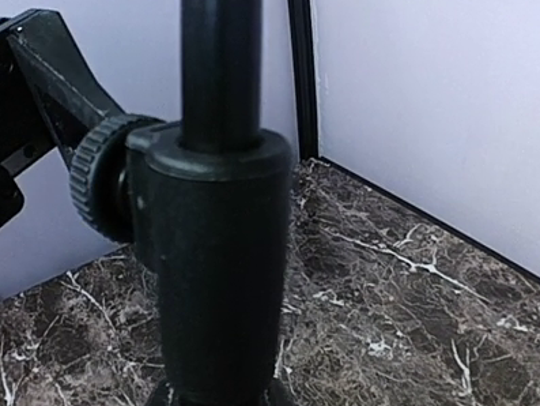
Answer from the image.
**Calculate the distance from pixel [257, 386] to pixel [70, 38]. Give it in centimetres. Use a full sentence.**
The estimated distance from pixel [70, 38] to pixel [257, 386] is 12.2 cm.

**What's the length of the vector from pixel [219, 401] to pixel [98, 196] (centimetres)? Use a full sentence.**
The real-world distance between pixel [219, 401] and pixel [98, 196] is approximately 3.7 cm.

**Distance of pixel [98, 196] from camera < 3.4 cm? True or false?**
False.

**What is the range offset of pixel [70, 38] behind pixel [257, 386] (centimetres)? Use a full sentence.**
Seen from the camera, pixel [70, 38] lies further off than pixel [257, 386] by about 6.4 cm.

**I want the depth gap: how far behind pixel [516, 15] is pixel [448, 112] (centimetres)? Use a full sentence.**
Depth-wise, pixel [448, 112] exceeds pixel [516, 15] by 15.4 cm.

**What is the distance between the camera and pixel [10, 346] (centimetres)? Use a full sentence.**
The camera is separated from pixel [10, 346] by 55.8 cm.

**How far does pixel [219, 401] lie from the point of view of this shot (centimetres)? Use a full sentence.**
In this image, the depth of pixel [219, 401] is roughly 6.9 cm.

